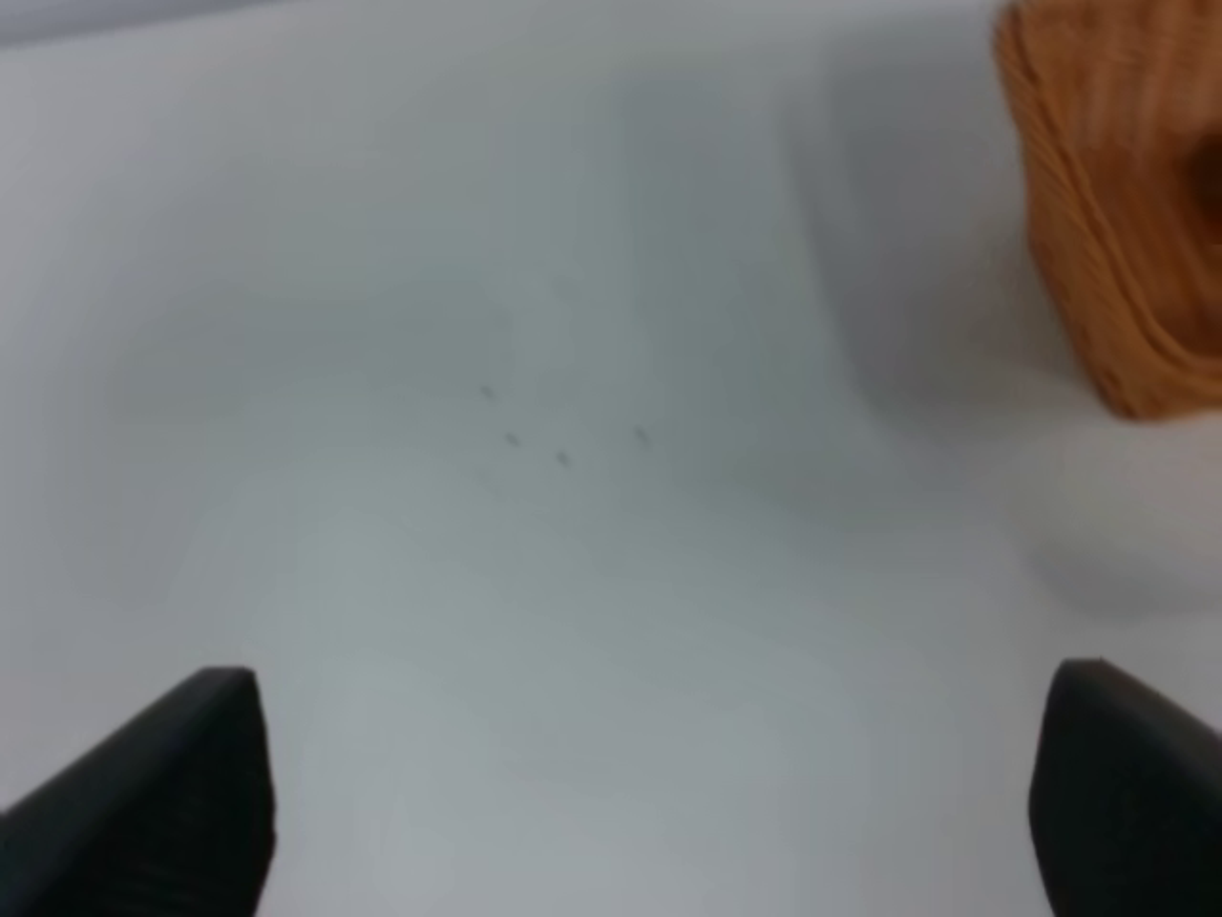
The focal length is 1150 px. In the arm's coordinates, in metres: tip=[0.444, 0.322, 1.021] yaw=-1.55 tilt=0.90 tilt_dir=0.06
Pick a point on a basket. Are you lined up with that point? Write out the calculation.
Basket: pixel (1114, 81)
Going straight down, the gripper lands: below the image
Offset right in the image ≈ 0.181 m
Offset up in the image ≈ 0.311 m
Image right, in the arm's axes = (cos(yaw), sin(yaw)) = (cos(-1.55), sin(-1.55)) = (0.021, -1.000)
Image up, in the arm's axes = (-sin(yaw), cos(yaw)) = (1.000, 0.021)
Move = offset right * image right + offset up * image up = 0.181 * (0.021, -1.000) + 0.311 * (1.000, 0.021) = (0.315, -0.174) m
New position = tip + move = (0.444, 0.322) + (0.315, -0.174) = (0.759, 0.148) m
Length of the move = sqrt(0.315^2 + (-0.174)^2) = 0.360 m
Lined up (within 0.02 m)? 0.360 >= 0.02, so no
